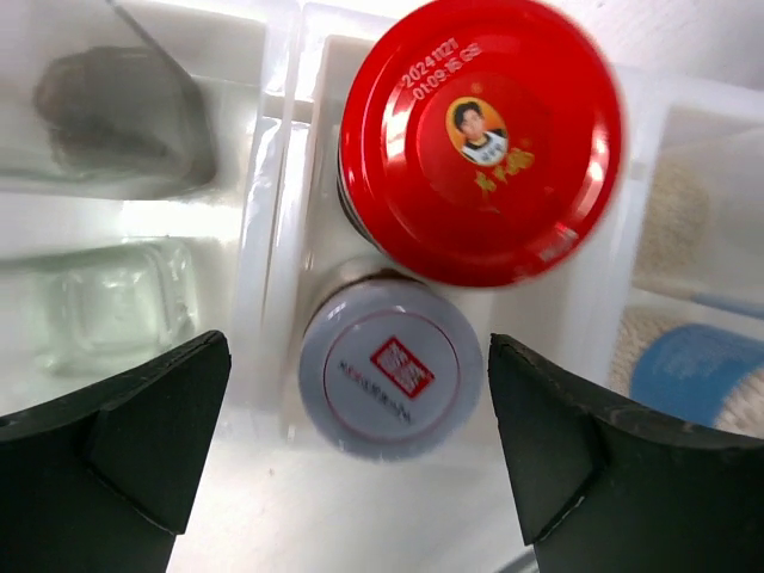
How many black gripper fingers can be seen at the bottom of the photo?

There are two black gripper fingers.

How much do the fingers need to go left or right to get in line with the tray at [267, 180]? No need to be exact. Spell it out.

left three centimetres

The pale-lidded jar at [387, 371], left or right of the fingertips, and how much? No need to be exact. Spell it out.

right one centimetre

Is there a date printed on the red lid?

Yes, there is.

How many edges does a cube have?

A cube has twelve edges.

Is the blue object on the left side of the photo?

No, the blue object is on the right side.

